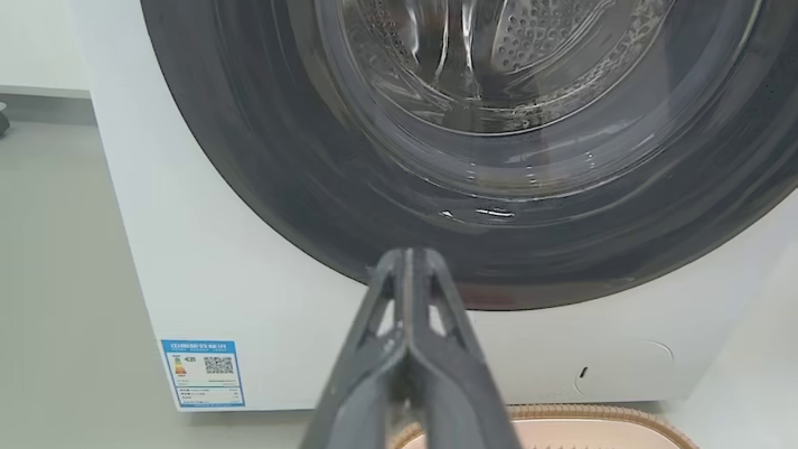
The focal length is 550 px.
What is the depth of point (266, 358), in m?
0.558
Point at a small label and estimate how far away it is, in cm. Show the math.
Position in the image: (202, 362)
Endpoints: (170, 374), (238, 374)
Size in the image = 238 − 170 = 68 px
Real size ≈ 7.1 cm
Depth = focal length × real size / size in the image = 550 × 7.1 / 68 = 57.4 cm
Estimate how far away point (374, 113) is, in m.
0.413
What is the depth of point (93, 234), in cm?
85.0
